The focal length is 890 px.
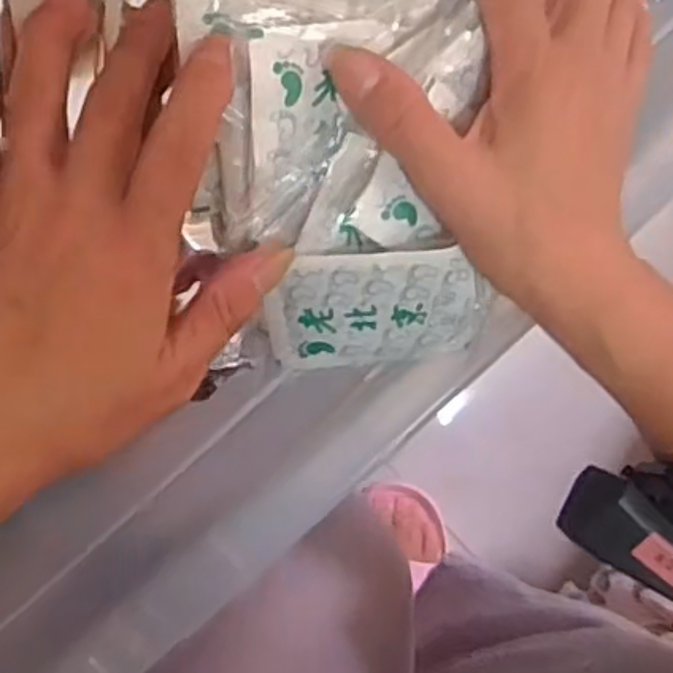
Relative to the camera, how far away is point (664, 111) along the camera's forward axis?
37.0 cm

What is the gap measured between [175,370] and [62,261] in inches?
1.95

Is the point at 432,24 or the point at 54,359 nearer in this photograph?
the point at 54,359

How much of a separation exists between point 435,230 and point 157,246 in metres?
0.100

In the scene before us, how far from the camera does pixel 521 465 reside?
1091 mm

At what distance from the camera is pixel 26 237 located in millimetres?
280

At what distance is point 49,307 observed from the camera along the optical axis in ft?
0.889

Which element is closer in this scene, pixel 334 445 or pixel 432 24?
pixel 432 24

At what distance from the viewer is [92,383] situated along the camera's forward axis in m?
0.276

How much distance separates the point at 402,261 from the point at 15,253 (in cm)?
12.8

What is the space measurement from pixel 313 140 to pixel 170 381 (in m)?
0.094

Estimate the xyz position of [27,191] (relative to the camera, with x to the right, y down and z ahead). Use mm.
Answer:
(-98, -46, 286)

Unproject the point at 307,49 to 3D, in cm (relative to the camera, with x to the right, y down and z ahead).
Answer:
(-1.0, -9.5, 29.1)

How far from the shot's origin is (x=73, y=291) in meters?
0.271

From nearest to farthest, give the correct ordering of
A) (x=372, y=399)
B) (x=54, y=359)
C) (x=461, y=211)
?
(x=54, y=359) < (x=461, y=211) < (x=372, y=399)

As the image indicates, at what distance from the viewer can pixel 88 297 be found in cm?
27.0

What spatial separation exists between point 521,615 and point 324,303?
0.283m

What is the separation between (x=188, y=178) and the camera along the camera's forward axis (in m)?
0.281

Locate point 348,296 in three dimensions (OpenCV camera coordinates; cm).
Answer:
(0.5, -1.5, 32.6)

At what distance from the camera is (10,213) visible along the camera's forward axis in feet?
0.937

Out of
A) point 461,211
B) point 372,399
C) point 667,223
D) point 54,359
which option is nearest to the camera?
point 54,359

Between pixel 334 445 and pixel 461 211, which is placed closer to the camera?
pixel 461 211

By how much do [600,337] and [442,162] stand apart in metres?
0.081
